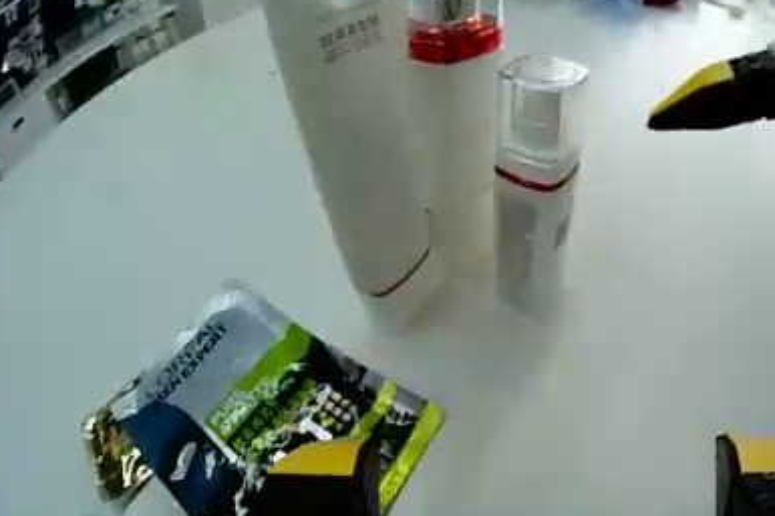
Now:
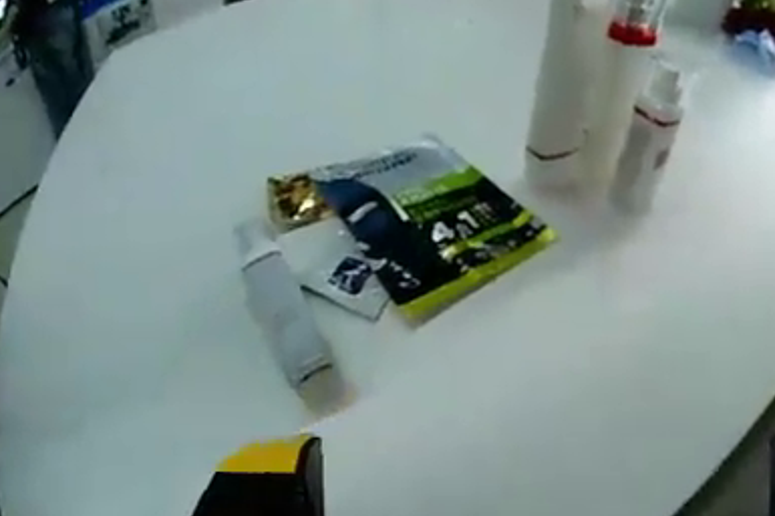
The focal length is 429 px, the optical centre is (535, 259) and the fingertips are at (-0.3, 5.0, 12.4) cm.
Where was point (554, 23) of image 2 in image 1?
[293, 80]
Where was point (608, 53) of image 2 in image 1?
[425, 82]
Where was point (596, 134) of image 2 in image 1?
[446, 210]
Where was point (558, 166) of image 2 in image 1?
[408, 286]
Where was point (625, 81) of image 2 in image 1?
[466, 122]
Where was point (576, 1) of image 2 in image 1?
[325, 23]
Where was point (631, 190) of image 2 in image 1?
[528, 283]
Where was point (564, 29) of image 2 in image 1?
[316, 82]
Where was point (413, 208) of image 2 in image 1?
[238, 437]
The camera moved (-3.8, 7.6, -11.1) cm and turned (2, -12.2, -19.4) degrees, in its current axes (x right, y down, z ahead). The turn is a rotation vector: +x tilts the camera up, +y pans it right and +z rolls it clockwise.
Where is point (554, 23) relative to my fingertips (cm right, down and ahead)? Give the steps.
Match in image 1: (293, 80)
Lens distortion: too large to triangulate
Depth by eye ≈ 22.7 cm
Right of the camera ≈ 1.2 cm
Down from the camera ≈ -14.0 cm
Offset = (right, down, depth) - fingertips = (1.2, -14.0, 22.7) - (-0.3, 5.0, 12.4) = (1.5, -19.0, 10.3) cm
Would the fingertips close on that exact spot? no
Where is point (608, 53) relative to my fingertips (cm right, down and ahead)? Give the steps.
Match in image 1: (425, 82)
Lens distortion: too large to triangulate
Depth by eye ≈ 26.7 cm
Right of the camera ≈ 5.1 cm
Down from the camera ≈ -14.1 cm
Offset = (right, down, depth) - fingertips = (5.1, -14.1, 26.7) - (-0.3, 5.0, 12.4) = (5.4, -19.1, 14.3) cm
Would the fingertips close on that exact spot? no
